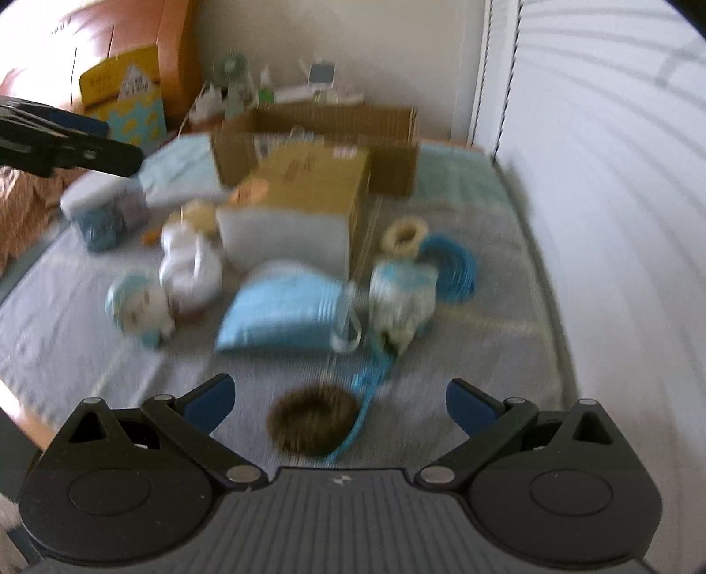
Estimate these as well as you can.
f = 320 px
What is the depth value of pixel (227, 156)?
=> 32.3 cm
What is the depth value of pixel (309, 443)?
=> 14.9 cm
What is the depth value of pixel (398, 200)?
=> 32.6 cm
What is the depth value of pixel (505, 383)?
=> 18.2 cm
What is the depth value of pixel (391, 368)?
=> 19.1 cm
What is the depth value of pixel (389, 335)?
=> 18.7 cm
